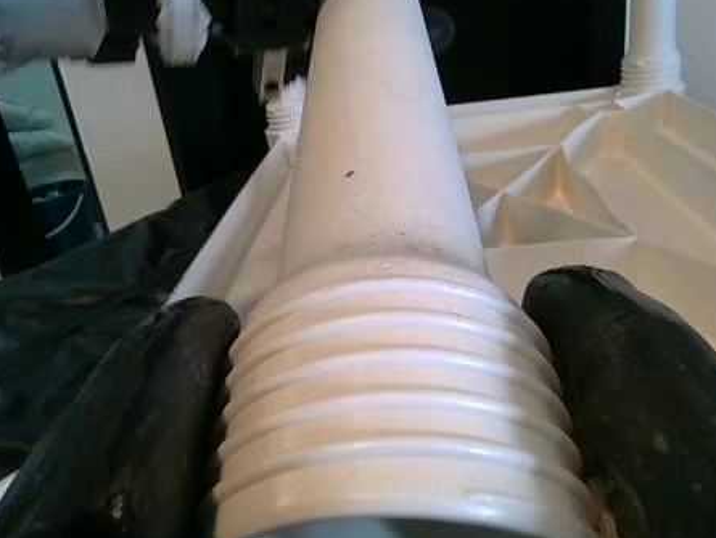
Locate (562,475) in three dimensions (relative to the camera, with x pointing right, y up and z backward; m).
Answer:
(0.020, -0.020, -0.066)

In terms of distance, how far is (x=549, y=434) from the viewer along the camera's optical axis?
6.8 cm

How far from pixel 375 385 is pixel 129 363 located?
2.9 cm

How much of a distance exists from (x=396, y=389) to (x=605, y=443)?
22mm

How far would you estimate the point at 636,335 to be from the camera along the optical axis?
0.07m

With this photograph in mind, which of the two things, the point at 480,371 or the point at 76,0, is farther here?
the point at 76,0

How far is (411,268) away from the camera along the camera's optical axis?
77mm

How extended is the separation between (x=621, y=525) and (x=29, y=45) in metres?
0.20

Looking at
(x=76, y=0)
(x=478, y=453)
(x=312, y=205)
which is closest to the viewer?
(x=478, y=453)

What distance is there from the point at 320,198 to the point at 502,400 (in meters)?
0.05

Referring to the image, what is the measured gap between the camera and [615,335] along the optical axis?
7.4 centimetres

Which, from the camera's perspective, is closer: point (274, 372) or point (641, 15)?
point (274, 372)

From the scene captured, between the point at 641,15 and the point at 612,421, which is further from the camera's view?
the point at 641,15

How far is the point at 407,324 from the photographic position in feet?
0.23

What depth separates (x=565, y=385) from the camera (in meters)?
0.08

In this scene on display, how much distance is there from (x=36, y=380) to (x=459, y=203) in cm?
28.2

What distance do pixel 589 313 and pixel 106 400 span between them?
55mm

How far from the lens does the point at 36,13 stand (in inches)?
7.38

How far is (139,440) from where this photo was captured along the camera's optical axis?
0.207 ft

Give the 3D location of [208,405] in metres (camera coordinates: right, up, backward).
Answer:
(-0.017, -0.015, -0.073)

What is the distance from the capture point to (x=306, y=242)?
0.10 meters

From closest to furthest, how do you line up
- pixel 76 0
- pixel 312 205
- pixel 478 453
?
pixel 478 453
pixel 312 205
pixel 76 0

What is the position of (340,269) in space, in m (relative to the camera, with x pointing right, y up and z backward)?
(-0.002, 0.000, -0.078)
